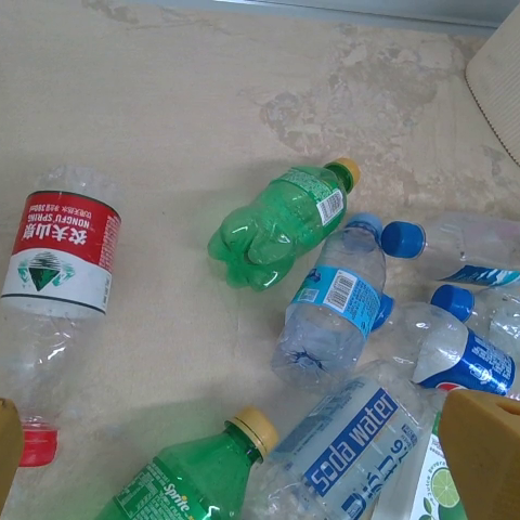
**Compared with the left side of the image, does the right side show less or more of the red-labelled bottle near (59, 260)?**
less

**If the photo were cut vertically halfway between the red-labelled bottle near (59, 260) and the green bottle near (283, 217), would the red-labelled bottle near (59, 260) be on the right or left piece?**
left

